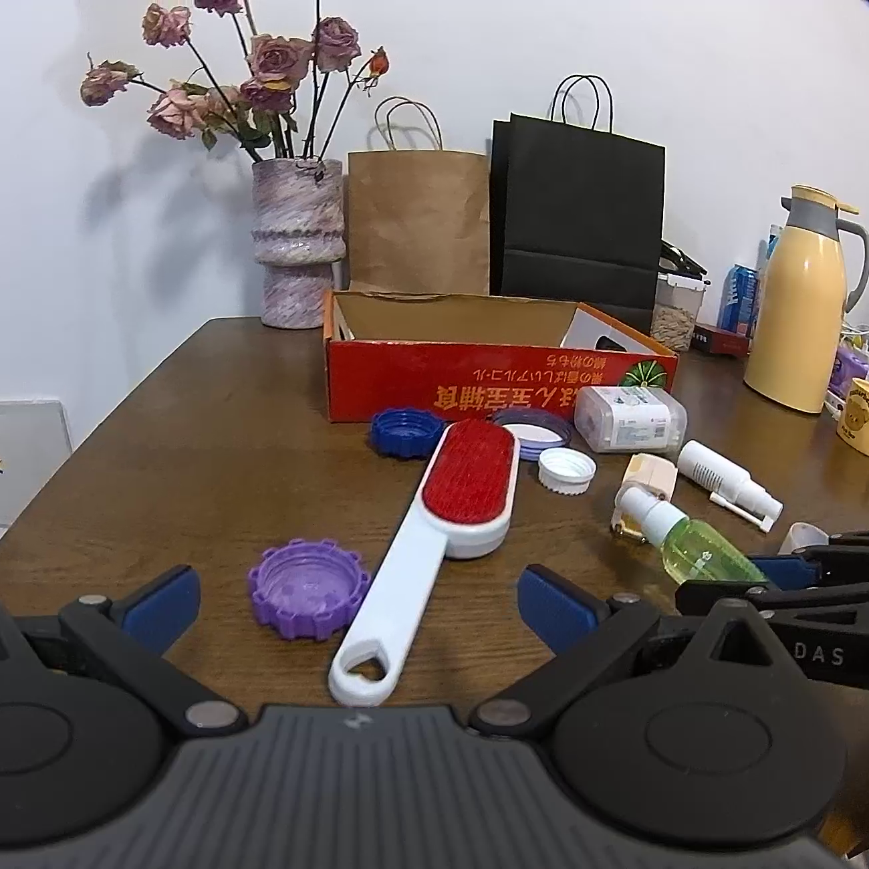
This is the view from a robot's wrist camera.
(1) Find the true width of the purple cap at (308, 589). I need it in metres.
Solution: I'd say 0.054 m.
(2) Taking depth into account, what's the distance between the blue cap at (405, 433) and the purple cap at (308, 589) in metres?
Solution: My estimate is 0.174 m.
